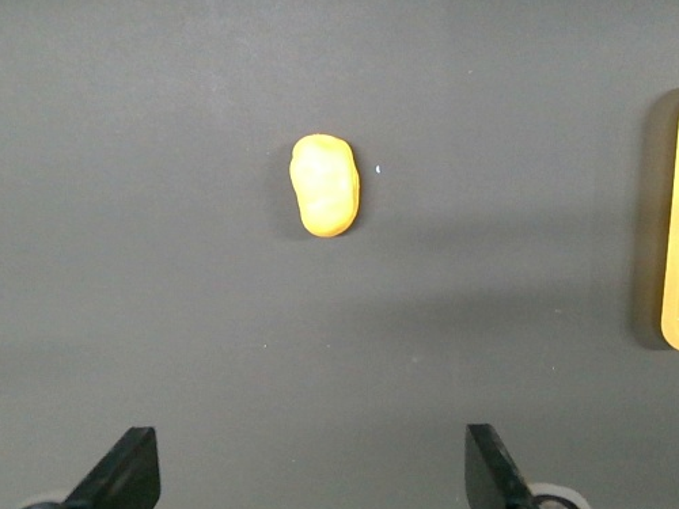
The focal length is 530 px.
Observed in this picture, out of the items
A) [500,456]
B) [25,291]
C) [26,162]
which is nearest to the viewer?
[500,456]

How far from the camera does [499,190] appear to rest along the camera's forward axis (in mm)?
514

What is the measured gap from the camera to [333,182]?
47.1 cm

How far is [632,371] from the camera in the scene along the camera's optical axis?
1.826 feet

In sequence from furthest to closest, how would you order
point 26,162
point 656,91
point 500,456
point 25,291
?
point 25,291 > point 26,162 > point 656,91 > point 500,456

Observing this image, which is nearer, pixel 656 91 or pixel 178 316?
pixel 656 91

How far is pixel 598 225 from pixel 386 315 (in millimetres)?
230

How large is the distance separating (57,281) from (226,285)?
0.588ft

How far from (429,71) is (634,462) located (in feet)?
1.598

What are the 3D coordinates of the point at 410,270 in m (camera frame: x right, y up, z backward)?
(0.073, -0.017, -0.539)

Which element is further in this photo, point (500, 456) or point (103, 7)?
point (103, 7)

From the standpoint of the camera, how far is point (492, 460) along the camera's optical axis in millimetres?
126

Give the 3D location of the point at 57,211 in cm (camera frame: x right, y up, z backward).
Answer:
(-28.6, 4.4, -53.6)

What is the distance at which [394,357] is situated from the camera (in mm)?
564

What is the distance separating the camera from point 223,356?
57.1 centimetres

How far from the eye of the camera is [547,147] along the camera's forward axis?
501 mm

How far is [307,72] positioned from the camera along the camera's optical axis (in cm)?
49.5

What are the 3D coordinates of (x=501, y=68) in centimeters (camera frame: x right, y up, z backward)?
(15.0, 17.2, -48.6)

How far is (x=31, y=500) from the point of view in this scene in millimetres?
628

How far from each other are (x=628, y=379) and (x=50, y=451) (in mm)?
657

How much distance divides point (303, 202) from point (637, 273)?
1.134ft

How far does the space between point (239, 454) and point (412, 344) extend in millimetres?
237

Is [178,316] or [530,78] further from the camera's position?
[178,316]
